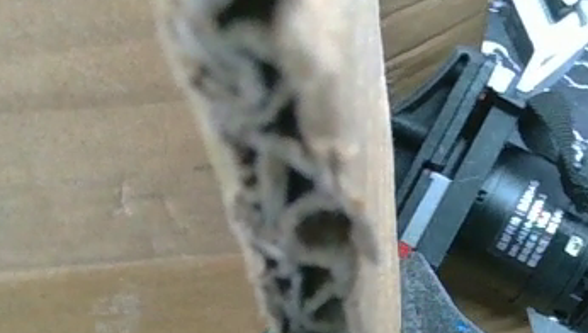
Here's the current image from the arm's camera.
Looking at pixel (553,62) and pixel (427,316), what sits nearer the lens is pixel (427,316).
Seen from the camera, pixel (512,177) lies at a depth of 270 mm.
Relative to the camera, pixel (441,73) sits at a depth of 283 mm.
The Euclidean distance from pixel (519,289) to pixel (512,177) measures 45 mm.
